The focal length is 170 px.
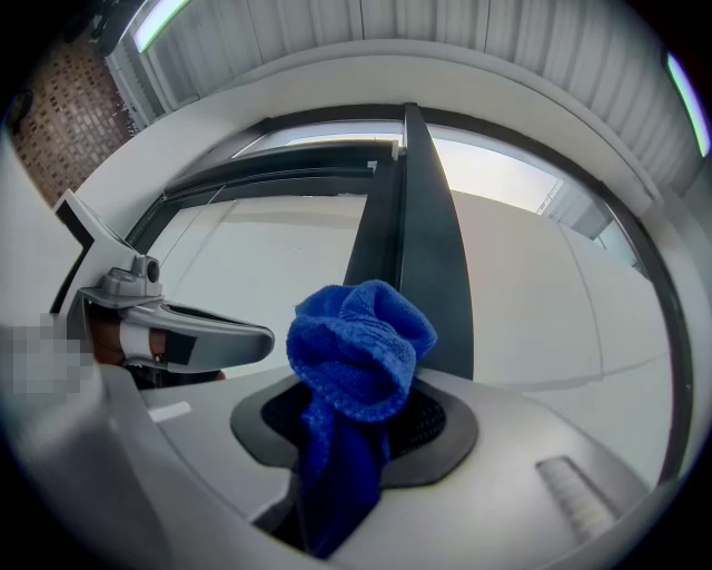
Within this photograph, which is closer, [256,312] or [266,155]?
[256,312]

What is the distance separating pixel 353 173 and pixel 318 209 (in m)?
0.106

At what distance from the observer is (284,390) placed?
0.066 meters

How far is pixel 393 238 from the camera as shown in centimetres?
15.8

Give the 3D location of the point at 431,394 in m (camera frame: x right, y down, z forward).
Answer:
(0.034, 0.051, 0.065)

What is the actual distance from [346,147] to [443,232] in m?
0.243

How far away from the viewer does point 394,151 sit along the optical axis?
241 mm

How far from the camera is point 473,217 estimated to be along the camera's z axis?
0.973 feet

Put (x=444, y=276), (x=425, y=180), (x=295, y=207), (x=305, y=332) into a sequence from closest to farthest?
1. (x=305, y=332)
2. (x=444, y=276)
3. (x=425, y=180)
4. (x=295, y=207)

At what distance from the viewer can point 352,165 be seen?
264 mm

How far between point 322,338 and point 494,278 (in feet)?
0.944

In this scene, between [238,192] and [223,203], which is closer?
[238,192]

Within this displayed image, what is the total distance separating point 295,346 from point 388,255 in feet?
0.363

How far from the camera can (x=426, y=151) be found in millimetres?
233

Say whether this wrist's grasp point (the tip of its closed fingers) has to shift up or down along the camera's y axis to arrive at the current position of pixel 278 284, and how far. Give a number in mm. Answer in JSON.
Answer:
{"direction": "up", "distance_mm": 51}

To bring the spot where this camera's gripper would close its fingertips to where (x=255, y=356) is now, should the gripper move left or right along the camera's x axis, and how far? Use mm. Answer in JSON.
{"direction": "left", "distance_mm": 69}

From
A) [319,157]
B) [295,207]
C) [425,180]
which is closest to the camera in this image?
[425,180]

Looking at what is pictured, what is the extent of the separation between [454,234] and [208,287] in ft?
1.322

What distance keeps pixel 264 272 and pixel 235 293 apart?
0.063 metres

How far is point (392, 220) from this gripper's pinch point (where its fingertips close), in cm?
14.1

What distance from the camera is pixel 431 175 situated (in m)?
0.194

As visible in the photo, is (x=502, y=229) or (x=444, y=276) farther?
(x=502, y=229)

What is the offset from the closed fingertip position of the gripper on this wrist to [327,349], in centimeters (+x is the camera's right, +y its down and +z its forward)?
(-0.6, -2.2, -3.2)

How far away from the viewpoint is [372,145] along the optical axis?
0.804ft

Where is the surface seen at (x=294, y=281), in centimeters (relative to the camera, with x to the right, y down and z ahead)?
(-9.7, -0.3, 25.4)

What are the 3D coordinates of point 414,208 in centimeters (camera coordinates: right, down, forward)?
(6.0, -7.7, 16.1)

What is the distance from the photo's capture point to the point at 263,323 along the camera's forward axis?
0.224 metres
